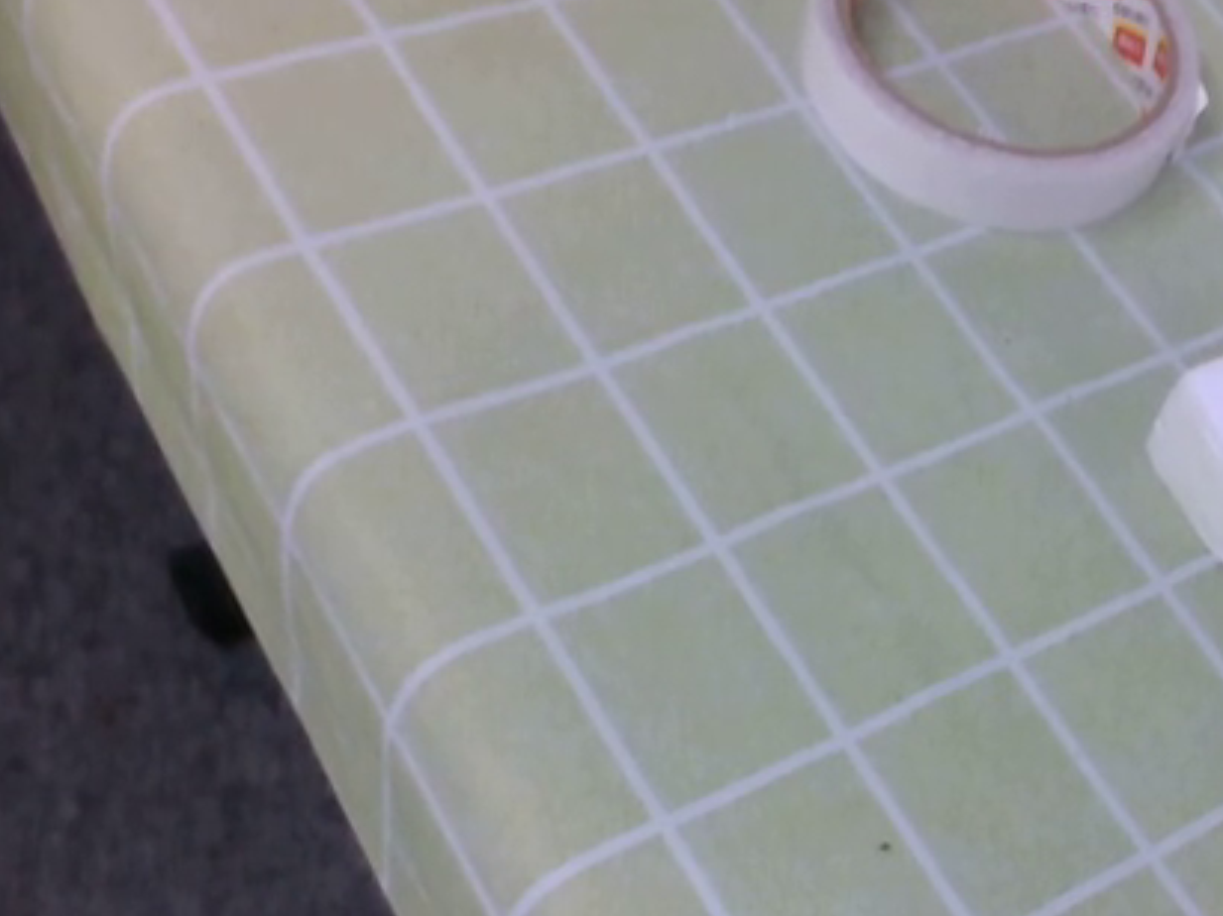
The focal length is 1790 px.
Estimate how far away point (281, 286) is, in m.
0.371
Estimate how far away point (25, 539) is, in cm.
93.3
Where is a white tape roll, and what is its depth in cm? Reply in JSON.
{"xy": [983, 179], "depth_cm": 41.1}
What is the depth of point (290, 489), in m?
0.357
